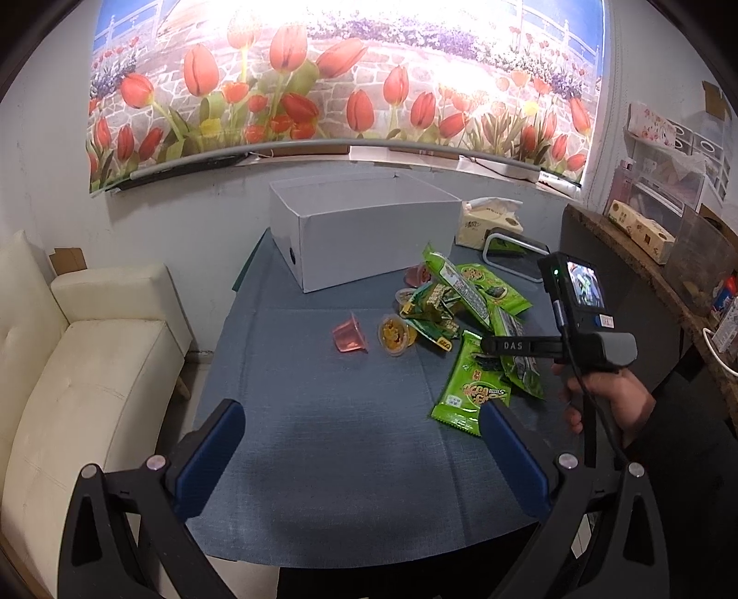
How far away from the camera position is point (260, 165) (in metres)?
0.573

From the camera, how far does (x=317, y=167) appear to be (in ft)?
1.951

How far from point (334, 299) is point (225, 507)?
30.2cm

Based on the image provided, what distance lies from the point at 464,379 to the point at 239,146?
61.6cm

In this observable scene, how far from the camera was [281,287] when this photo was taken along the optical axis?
1.371ft

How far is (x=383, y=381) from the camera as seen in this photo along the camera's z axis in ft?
0.997

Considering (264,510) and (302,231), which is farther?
(302,231)

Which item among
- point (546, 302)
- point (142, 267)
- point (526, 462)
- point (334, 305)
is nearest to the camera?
point (526, 462)

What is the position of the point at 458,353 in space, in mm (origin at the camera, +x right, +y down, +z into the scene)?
(117, 44, 335)

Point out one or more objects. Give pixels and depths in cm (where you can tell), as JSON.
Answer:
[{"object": "cluttered counter", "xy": [655, 258]}, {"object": "orange jelly cup", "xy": [395, 333], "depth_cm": 32.4}, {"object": "blue-grey table", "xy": [351, 443], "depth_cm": 24.8}, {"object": "cream sofa", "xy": [79, 369]}, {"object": "open white box", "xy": [369, 231], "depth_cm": 39.0}, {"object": "pink jelly cup", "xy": [349, 333], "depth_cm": 32.8}]

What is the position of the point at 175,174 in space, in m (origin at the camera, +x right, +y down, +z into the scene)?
(-0.477, -0.362, 0.529)

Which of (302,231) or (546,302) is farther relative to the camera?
(546,302)

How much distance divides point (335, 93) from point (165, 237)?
1.952 feet

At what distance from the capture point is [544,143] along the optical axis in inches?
22.72

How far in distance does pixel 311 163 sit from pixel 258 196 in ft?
0.505

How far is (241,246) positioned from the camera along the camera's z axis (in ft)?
2.316

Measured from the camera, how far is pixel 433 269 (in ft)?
1.122

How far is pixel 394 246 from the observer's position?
43.1 centimetres
